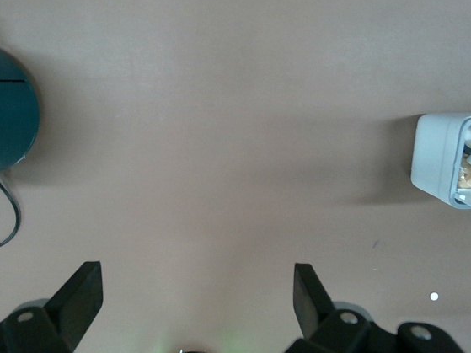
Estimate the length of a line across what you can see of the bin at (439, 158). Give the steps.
Physical size ≈ 15.0 cm
Opposite edges: (447, 113), (447, 204)
Apparent size = 204 − 113 = 91 px
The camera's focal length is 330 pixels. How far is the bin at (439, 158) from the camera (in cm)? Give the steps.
Depth = focal length × physical size / apparent size = 330 × 15.0 / 91 = 54.4 cm
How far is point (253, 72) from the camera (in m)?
0.58
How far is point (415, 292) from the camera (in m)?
0.69
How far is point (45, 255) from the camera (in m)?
0.66
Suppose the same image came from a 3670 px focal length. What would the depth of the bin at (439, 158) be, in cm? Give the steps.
Depth = focal length × physical size / apparent size = 3670 × 15.0 / 91 = 604.9 cm
